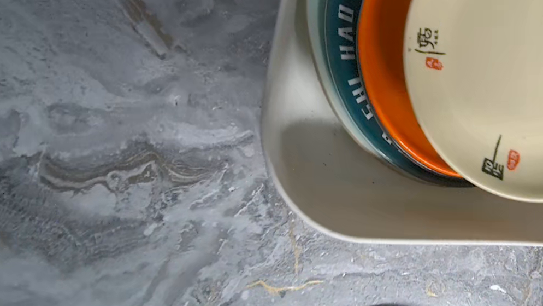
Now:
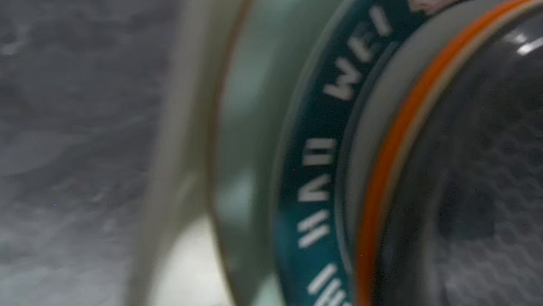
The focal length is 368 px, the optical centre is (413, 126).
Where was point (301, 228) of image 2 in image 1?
[341, 49]
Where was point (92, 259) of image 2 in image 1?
[258, 75]
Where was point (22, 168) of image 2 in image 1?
[234, 30]
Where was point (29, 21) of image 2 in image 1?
out of view
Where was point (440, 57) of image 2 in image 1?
out of view
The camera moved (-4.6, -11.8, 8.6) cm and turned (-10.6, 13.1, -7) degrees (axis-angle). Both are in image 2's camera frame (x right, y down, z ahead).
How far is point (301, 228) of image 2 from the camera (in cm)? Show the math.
In image 1: (341, 49)
Lens distortion: small, but non-square pixels can throw off triangulation
Depth by eye ≈ 10.5 cm
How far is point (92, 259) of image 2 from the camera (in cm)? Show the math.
In image 1: (258, 75)
Lens distortion: small, but non-square pixels can throw off triangulation
Depth by eye ≈ 10.4 cm
